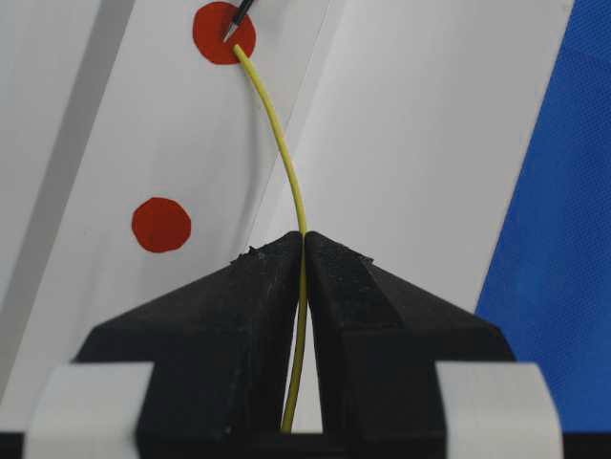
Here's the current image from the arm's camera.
camera-to-white board at pixel column 410, row 124 distance: 21 cm
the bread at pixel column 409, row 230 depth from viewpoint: No bread in this image
